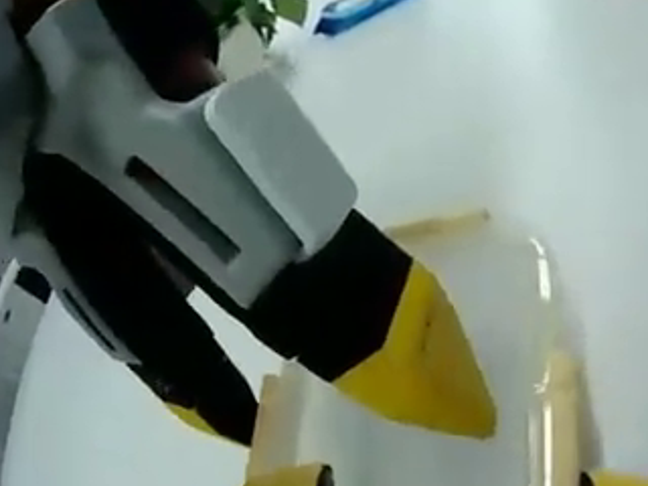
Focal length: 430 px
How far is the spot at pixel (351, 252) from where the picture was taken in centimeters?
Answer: 8.0 cm
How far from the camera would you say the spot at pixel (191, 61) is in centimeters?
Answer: 7.5 cm
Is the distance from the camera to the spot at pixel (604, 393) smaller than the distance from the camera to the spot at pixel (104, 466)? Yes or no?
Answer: yes
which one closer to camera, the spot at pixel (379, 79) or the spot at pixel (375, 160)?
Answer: the spot at pixel (375, 160)
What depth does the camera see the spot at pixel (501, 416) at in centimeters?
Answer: 16.8 cm
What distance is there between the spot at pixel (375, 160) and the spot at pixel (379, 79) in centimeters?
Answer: 13.9 cm
